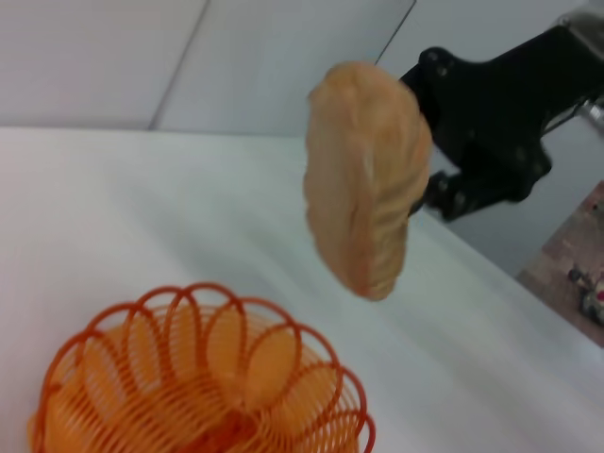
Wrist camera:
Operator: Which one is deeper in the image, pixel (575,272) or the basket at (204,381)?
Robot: I'd go with pixel (575,272).
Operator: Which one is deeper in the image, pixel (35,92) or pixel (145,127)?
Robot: I'd go with pixel (145,127).
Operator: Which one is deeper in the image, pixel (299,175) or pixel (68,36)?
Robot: I'd go with pixel (299,175).
